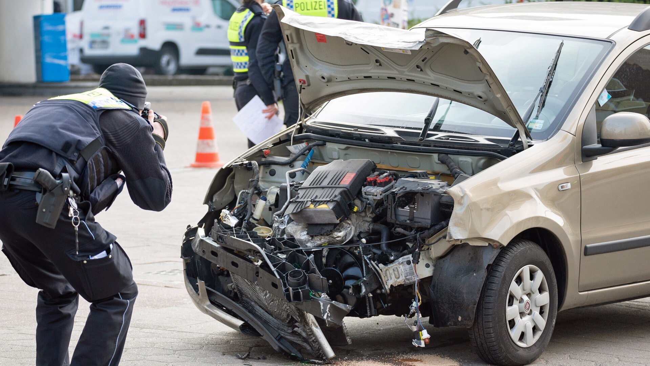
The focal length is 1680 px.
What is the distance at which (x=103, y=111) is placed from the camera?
24.6 ft

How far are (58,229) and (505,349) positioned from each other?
252cm

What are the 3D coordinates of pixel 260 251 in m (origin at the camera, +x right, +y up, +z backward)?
(-0.32, -0.34, -8.37)

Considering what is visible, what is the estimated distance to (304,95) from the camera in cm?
1099

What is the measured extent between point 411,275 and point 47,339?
1.85 metres

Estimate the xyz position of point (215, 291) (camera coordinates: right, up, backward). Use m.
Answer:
(-0.62, -0.62, -9.51)

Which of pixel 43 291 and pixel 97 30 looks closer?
pixel 43 291

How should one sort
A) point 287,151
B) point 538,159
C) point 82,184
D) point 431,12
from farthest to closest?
point 431,12
point 287,151
point 538,159
point 82,184

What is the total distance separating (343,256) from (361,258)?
15cm

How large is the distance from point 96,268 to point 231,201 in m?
3.22

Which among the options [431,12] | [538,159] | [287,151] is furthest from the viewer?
[431,12]

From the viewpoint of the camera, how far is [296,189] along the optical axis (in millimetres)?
9687

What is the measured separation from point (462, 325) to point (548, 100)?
1711 mm

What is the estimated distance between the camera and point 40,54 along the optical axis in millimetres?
37031

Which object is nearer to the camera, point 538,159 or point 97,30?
point 538,159

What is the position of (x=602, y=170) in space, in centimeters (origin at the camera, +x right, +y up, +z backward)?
(149, 7, -904)

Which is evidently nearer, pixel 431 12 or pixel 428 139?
pixel 428 139

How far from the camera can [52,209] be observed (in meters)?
6.88

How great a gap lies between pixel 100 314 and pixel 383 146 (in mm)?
2769

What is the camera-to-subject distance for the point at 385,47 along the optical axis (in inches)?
349

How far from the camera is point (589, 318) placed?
36.2ft

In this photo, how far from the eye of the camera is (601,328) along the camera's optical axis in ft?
34.5

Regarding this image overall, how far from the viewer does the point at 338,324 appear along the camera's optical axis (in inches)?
328
